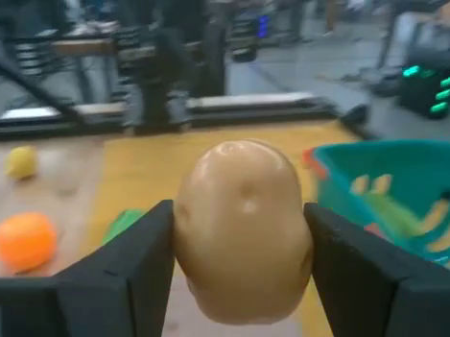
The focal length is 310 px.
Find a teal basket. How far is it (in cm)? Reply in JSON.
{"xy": [426, 191], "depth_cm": 34.4}
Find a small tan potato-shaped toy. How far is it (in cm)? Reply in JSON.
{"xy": [243, 238], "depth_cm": 8.8}
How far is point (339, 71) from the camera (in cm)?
389.6
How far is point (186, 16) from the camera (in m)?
0.41
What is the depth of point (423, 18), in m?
3.13
